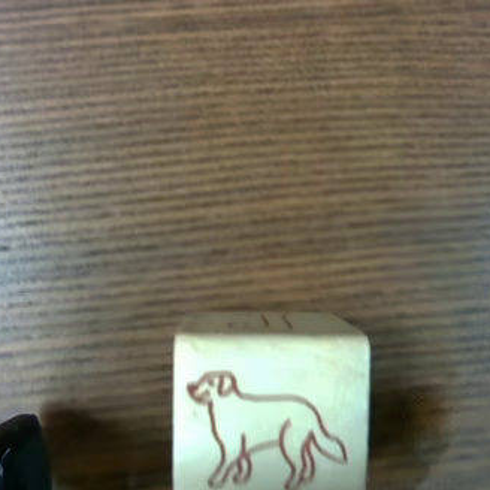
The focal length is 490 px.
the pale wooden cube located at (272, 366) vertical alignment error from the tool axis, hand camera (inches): 1.0 up
